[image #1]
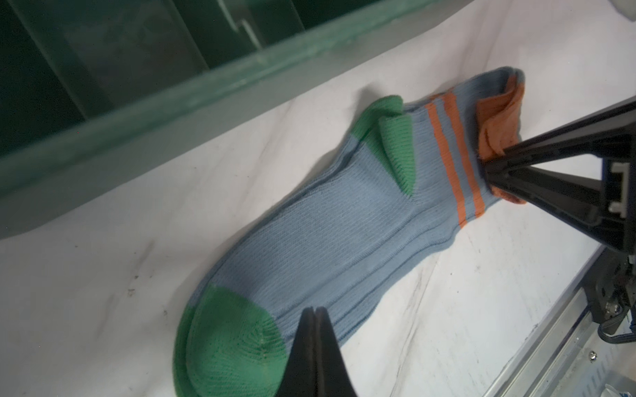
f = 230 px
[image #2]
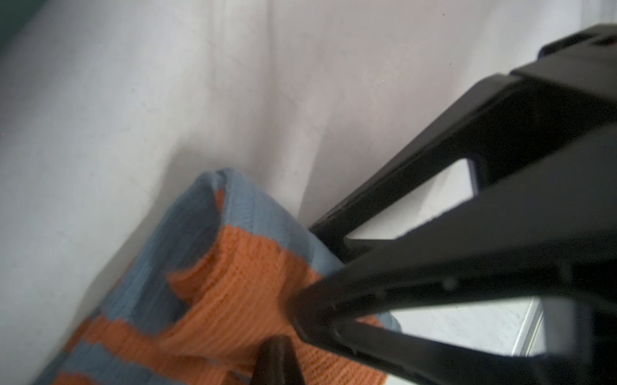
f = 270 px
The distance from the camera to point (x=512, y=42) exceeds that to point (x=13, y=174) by 11.2 cm.
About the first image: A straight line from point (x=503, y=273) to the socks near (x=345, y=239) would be 16.3 cm long.
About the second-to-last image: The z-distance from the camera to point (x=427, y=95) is 16.6 cm.
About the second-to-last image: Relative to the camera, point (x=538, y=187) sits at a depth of 15.2 cm.
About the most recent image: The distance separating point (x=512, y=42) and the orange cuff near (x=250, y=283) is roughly 20.0 cm.
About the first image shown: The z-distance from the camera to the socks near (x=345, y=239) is 14.4 cm.
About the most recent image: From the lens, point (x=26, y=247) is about 6.5 cm away.
